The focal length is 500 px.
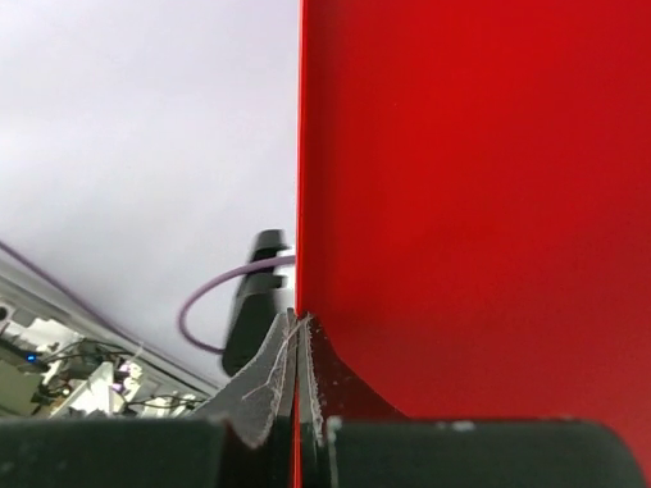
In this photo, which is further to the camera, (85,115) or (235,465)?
(85,115)

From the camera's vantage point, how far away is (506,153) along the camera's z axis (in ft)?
0.555

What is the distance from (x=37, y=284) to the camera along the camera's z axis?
2.614 ft

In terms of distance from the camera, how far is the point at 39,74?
0.669 m

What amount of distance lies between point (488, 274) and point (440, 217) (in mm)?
26

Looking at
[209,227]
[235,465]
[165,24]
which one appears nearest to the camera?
[235,465]

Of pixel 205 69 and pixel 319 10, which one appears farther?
pixel 205 69

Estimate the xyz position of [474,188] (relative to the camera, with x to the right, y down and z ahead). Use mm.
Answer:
(50, -18, 169)

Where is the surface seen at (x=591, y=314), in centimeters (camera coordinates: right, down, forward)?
(9.1, 2.4, 17.4)

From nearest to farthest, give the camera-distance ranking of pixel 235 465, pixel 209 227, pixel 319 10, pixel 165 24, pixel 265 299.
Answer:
pixel 235 465
pixel 319 10
pixel 265 299
pixel 165 24
pixel 209 227

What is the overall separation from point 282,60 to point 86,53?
265mm

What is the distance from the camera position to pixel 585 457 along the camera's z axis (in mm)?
33

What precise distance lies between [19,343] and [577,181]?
2.913 feet

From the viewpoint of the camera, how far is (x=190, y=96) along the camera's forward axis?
2.316 feet

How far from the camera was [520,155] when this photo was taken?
0.169 m

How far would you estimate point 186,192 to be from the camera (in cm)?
76.7

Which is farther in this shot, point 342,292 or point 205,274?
point 205,274

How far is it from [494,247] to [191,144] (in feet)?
2.092

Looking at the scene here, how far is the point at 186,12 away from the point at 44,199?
35.5cm

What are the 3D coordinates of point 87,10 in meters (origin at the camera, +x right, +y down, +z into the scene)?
(-0.311, -0.305, 0.642)

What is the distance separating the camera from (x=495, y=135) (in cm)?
16.8

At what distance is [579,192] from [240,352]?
0.352 metres

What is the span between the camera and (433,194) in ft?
0.549
